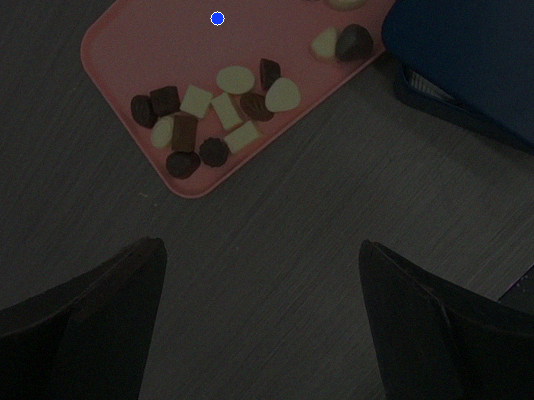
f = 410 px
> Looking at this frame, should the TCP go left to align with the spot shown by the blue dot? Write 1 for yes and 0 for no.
1
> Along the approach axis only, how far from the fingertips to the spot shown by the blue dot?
About 32.0 centimeters
